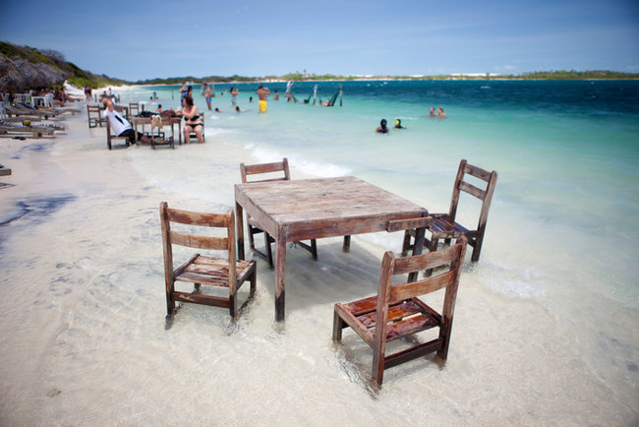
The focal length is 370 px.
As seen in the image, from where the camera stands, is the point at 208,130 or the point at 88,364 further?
the point at 208,130

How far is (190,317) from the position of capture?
3.18 meters

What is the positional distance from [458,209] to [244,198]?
4456mm

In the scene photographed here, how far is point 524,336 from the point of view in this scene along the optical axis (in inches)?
122

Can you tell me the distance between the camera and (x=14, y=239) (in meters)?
4.52

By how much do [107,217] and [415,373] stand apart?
4.81 metres

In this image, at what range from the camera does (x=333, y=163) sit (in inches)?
406

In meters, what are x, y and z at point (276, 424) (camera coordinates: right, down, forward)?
(-0.26, 1.27, 2.20)

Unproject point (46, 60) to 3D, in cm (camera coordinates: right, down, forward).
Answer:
(-2616, -1466, 3506)

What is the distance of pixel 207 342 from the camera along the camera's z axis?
9.36 feet

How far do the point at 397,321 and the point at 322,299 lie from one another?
107cm

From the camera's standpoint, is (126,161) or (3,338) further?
(126,161)

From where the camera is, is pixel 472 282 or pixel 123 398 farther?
pixel 472 282

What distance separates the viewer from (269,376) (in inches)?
101

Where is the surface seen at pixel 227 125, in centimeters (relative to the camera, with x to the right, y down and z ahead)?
(-463, -443, 1842)

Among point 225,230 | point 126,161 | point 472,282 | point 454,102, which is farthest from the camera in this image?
point 454,102

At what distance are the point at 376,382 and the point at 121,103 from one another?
3497 cm

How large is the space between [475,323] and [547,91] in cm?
7357

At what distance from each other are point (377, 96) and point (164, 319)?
51.7 metres

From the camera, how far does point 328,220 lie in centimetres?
284

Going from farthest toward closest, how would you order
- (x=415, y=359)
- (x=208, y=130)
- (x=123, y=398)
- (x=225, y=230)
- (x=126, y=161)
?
1. (x=208, y=130)
2. (x=126, y=161)
3. (x=225, y=230)
4. (x=415, y=359)
5. (x=123, y=398)

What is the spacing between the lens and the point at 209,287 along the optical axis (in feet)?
12.3

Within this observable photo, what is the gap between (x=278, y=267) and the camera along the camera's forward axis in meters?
2.84
